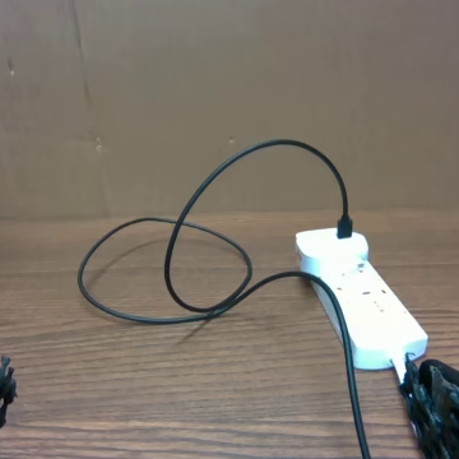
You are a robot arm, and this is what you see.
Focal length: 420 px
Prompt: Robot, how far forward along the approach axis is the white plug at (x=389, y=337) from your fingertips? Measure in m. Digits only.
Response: 0.192

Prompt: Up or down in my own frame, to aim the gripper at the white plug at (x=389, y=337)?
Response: down

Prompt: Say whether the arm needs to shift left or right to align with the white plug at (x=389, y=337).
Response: right

